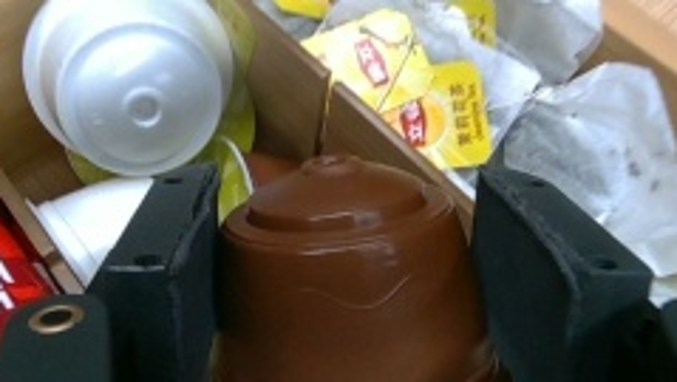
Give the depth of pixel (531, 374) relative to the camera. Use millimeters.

The depth is 76 mm.

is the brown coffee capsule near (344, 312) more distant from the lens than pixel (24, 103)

No.

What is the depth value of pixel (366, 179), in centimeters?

It's 9.0 cm away.

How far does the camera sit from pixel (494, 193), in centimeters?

Its depth is about 8.7 cm.

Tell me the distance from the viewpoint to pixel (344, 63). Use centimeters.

It's about 16.3 cm away.

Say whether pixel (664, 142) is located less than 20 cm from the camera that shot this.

Yes.

